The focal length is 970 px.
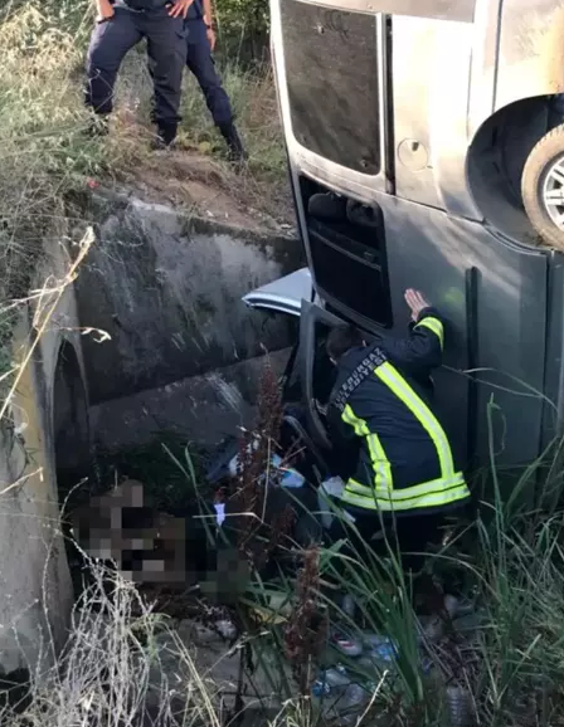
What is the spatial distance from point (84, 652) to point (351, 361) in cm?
184

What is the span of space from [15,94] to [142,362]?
171 centimetres

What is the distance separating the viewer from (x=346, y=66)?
12.0ft

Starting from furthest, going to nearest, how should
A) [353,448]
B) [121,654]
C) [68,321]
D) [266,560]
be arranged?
[68,321]
[353,448]
[266,560]
[121,654]

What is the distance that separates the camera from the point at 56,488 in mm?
4264

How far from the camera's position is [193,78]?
277 inches

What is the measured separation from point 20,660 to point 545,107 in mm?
2660

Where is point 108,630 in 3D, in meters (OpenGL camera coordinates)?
(-0.42, -0.65, -2.40)

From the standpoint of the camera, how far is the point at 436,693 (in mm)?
2815

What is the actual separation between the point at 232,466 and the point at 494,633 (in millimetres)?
1414

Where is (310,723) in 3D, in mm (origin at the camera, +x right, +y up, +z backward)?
(75, -944, -2566)

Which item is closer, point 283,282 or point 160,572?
point 160,572

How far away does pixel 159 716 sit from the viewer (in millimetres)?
2465

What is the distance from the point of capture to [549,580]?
126 inches

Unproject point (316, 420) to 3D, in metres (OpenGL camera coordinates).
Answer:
(0.16, -0.26, -4.44)

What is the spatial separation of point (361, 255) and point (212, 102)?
2424mm

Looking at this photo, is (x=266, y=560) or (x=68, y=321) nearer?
(x=266, y=560)

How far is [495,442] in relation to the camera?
4.00 m

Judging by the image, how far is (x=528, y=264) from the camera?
3511 mm

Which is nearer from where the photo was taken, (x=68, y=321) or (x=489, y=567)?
(x=489, y=567)

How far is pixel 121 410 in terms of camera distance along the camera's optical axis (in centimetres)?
588

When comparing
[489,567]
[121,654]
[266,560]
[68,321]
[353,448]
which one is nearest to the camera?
[121,654]

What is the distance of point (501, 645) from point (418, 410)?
1131mm
